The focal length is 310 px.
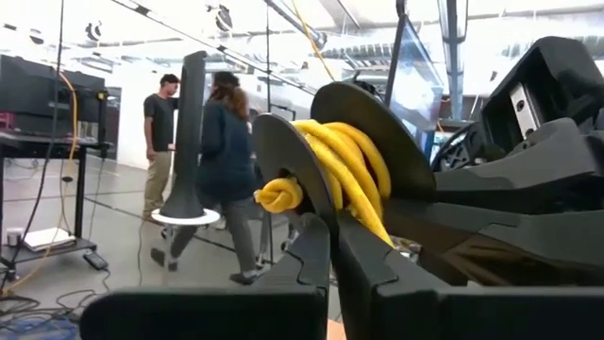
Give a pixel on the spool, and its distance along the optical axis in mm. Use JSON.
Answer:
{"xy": [378, 142], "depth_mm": 116}

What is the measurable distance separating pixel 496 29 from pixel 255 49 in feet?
10.89

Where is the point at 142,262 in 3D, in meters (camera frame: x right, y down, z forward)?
(-1.461, 0.802, 2.727)

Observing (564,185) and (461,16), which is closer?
(564,185)

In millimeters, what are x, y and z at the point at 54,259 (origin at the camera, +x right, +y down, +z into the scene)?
(-2111, 729, 2549)

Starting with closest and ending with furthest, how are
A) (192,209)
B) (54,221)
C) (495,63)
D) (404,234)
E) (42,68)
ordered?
(404,234) < (192,209) < (42,68) < (54,221) < (495,63)

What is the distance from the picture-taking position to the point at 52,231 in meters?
2.60

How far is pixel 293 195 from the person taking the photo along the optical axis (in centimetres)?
11.7

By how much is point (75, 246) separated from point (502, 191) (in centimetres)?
322.9

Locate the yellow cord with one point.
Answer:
[344,170]

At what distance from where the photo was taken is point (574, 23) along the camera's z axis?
3.40 metres

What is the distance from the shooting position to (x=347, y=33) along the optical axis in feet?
14.91

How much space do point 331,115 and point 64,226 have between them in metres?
3.44

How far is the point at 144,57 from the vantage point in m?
4.74

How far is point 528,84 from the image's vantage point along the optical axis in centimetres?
16.4

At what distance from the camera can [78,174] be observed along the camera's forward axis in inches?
94.92

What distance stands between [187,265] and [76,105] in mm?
1584

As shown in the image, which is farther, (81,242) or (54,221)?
(54,221)

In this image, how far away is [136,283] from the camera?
7.693 feet
